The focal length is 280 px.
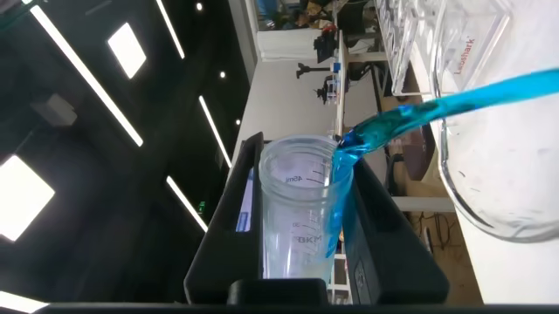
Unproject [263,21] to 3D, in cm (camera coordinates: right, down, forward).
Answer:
(-20.3, -239.8, 499.7)

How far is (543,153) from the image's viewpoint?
0.598ft

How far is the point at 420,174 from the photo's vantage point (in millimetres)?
1196

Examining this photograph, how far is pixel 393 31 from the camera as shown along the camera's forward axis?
0.290 m

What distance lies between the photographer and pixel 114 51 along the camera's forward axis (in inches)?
146.08

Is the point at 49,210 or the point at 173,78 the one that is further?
the point at 173,78

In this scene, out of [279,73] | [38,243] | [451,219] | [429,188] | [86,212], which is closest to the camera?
[451,219]

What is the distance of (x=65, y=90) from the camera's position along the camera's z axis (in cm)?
316.4

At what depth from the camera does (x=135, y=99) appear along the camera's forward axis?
412.3 centimetres

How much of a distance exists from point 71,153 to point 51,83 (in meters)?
0.801

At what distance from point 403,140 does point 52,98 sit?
3412mm

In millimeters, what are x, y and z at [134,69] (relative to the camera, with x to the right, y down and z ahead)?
(-2017, -1253, 4045)

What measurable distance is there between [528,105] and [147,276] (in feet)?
16.791

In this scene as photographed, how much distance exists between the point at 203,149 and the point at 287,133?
2.463 metres

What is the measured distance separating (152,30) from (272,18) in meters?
1.985

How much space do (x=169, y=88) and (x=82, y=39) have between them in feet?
5.156

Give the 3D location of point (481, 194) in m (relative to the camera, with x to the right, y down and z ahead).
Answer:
(0.188, 0.035, 0.253)

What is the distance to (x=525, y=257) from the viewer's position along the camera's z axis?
19.9 cm

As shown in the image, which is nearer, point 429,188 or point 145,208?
point 429,188

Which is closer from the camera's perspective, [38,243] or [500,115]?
[500,115]

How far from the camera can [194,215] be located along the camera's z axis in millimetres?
5549

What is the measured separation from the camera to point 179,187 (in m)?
5.099

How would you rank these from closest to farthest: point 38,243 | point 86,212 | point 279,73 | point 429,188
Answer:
point 429,188, point 38,243, point 86,212, point 279,73
